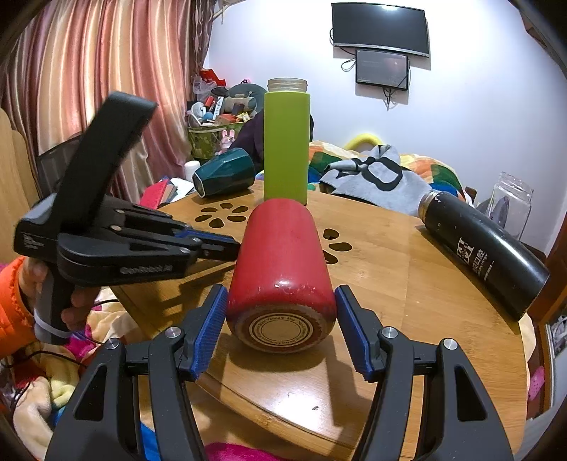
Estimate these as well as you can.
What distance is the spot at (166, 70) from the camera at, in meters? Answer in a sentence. The spot at (166, 70) is at a depth of 1.330 meters.
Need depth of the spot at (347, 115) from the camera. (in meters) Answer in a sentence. The distance between the lens and the spot at (347, 115) is 1.498 meters.
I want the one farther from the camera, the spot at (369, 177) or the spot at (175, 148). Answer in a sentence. Between the spot at (369, 177) and the spot at (175, 148), the greater distance from the camera belongs to the spot at (175, 148).
